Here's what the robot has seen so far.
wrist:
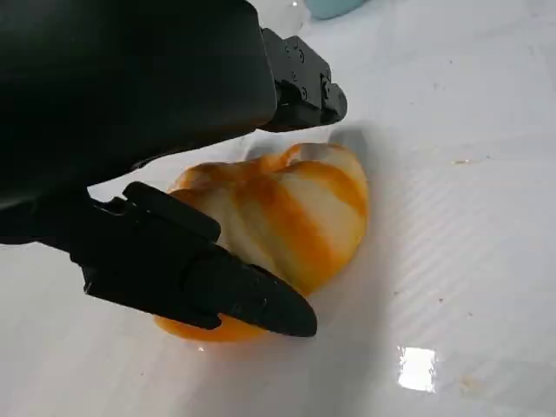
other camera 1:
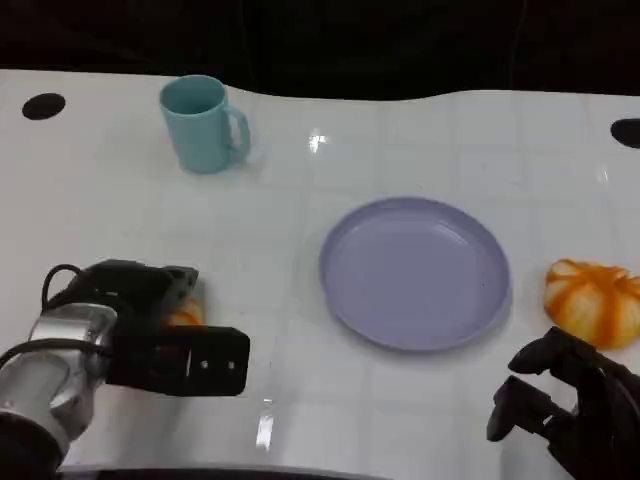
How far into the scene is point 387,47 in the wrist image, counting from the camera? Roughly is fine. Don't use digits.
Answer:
twenty-four centimetres
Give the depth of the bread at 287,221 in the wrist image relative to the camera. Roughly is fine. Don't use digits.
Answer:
thirteen centimetres
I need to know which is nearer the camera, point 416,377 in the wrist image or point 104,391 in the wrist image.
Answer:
point 416,377 in the wrist image
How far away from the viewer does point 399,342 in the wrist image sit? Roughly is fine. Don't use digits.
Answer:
eleven centimetres
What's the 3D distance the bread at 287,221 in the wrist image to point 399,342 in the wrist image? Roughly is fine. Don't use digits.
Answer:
six centimetres
